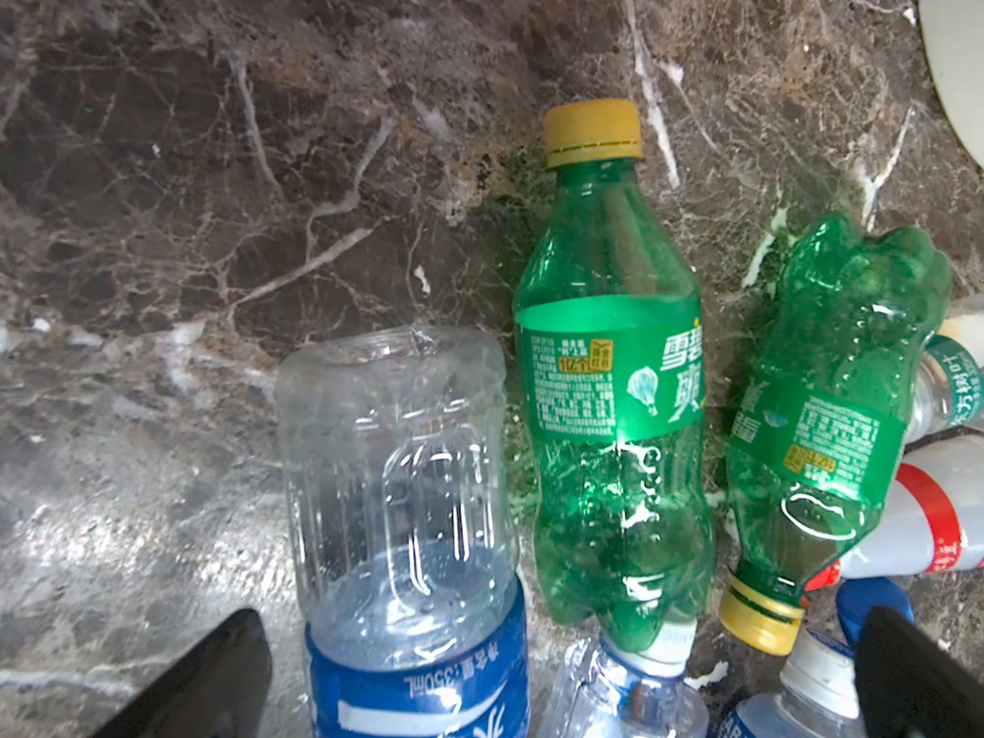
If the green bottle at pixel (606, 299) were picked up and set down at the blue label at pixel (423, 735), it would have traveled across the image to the left.
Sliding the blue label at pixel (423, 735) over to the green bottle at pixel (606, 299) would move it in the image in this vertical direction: up.
